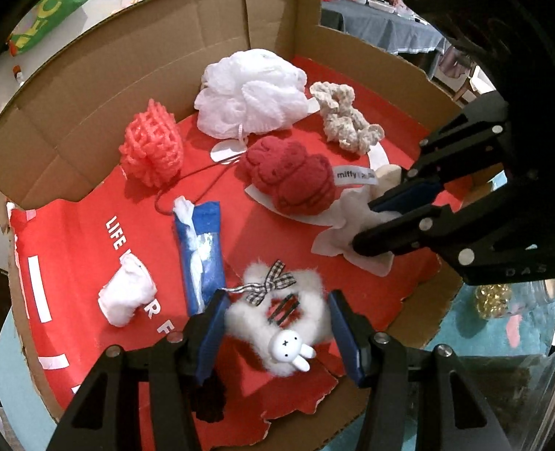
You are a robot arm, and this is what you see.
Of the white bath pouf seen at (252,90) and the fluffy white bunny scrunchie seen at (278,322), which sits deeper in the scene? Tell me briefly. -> The white bath pouf, it's more distant.
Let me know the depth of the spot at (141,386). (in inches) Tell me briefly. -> I'd say 3.8 inches.
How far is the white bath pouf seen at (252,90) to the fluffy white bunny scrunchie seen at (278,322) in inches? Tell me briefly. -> It comes to 6.1 inches.
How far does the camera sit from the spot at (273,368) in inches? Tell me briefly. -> It's 3.5 inches away.
